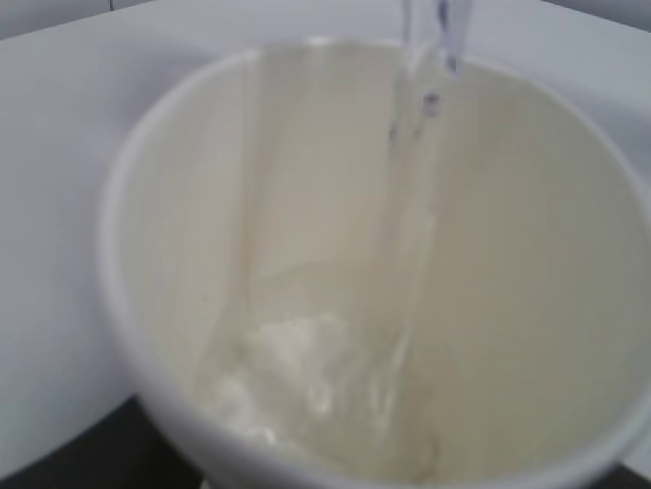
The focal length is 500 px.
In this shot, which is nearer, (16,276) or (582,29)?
(16,276)

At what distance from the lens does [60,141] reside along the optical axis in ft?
0.84

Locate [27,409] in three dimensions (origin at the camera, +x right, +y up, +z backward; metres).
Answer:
(-0.088, -0.053, -0.149)

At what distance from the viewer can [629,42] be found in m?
0.51

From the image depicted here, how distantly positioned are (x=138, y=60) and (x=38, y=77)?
62 mm

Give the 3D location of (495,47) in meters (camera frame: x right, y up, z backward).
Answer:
(0.150, 0.159, -0.444)

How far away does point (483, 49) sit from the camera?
436mm

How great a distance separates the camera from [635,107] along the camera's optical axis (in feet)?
1.24

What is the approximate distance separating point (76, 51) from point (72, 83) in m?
0.05

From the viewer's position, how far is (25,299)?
0.587 ft

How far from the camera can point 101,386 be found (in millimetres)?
157

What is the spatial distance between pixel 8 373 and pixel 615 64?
0.50 metres

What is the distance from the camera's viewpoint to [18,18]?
14.01 inches

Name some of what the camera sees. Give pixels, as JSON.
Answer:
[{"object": "water stream", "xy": [412, 204]}, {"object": "cup", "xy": [204, 204]}]

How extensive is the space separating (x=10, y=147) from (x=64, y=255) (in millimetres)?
87

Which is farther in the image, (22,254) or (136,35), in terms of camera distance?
(136,35)

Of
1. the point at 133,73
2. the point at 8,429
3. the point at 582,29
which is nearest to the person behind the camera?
the point at 8,429

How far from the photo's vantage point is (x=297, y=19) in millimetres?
436
